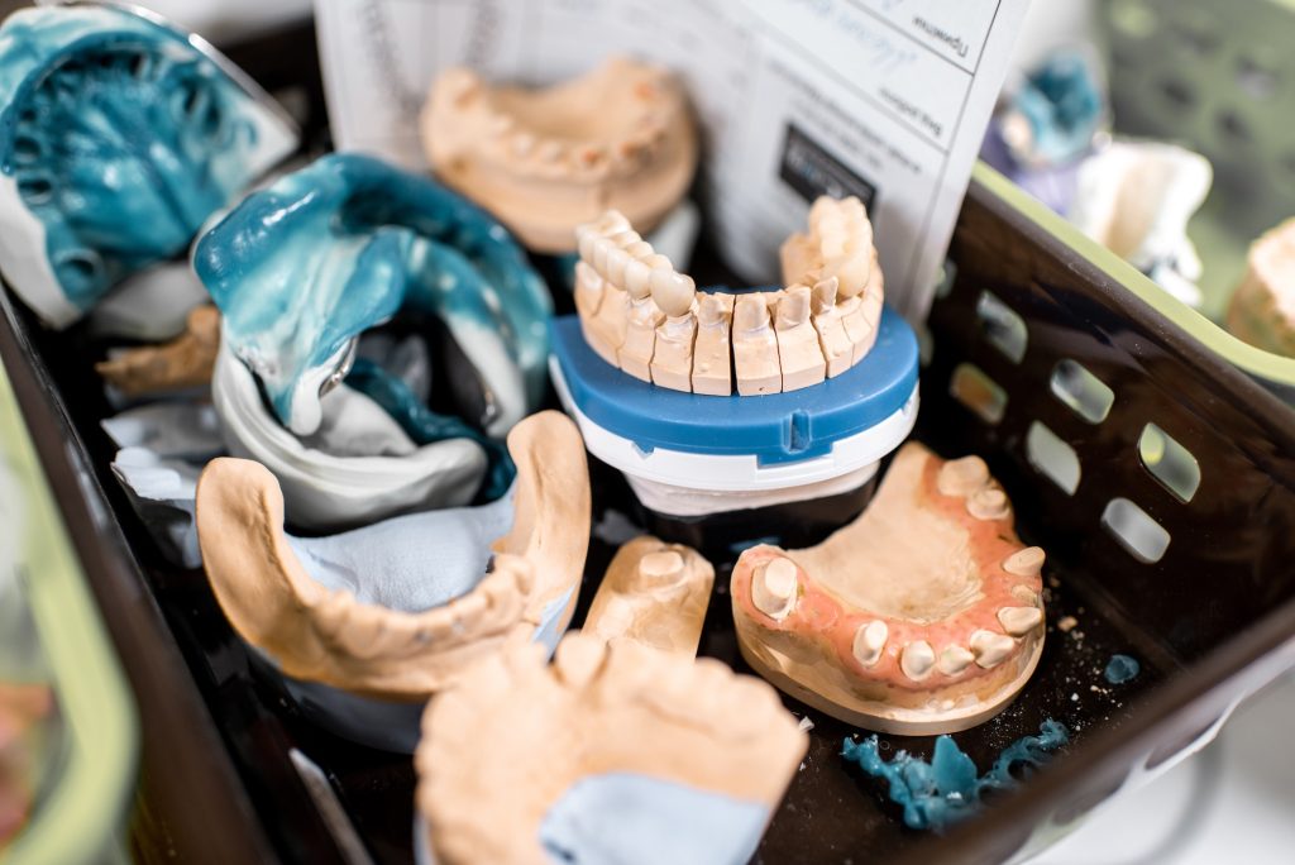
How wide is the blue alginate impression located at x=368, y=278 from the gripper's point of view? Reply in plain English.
A gripper closing on the blue alginate impression located at x=368, y=278 needs an opening of about 7.6 centimeters.
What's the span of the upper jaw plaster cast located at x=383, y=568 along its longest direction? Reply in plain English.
The object referred to as the upper jaw plaster cast located at x=383, y=568 is roughly 6.9 centimeters long.
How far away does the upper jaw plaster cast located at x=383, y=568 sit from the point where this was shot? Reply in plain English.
The camera depth at the upper jaw plaster cast located at x=383, y=568 is 32.1 centimeters.
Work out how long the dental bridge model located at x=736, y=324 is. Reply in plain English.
End to end, the dental bridge model located at x=736, y=324 spans about 5.9 centimeters.
